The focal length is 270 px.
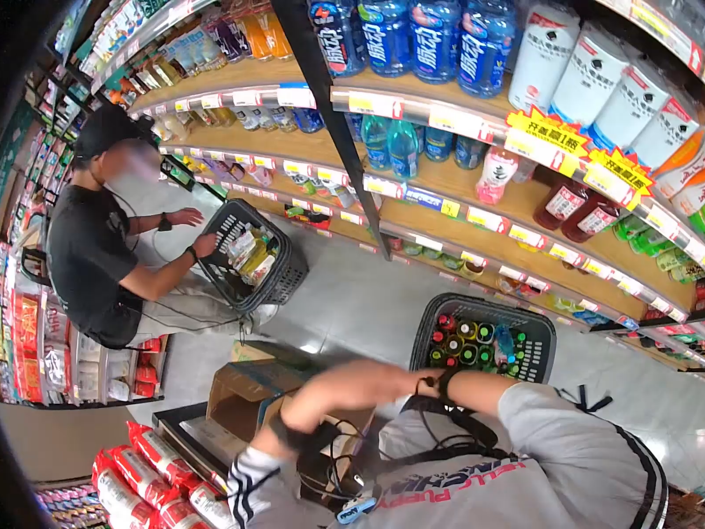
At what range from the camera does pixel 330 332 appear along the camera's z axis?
56.12 inches

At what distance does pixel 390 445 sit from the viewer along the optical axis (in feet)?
1.537

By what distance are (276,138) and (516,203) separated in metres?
0.733

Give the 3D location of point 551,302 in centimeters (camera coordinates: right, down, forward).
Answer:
(95.7, 17.8, 104.6)

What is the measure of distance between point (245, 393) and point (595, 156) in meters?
0.999

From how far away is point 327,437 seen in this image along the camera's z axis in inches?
26.71

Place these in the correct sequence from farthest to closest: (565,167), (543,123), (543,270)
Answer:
(543,270) > (565,167) > (543,123)

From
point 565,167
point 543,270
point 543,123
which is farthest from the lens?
point 543,270

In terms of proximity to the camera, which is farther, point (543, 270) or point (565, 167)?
point (543, 270)

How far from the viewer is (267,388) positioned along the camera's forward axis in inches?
30.33

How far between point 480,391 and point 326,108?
1.815 ft

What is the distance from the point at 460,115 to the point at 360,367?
1.267 feet

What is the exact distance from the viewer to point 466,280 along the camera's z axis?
1.202m

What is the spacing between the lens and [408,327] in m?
1.329

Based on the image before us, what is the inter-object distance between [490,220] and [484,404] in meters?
0.416

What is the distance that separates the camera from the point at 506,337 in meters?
0.955

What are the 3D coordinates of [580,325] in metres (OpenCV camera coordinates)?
(1.202, 0.319, 1.038)

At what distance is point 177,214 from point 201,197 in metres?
1.020

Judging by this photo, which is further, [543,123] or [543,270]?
[543,270]

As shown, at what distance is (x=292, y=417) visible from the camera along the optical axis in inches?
11.78

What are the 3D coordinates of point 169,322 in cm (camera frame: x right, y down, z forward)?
(-83.8, 24.2, 100.3)

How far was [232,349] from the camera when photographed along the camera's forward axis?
127.0cm
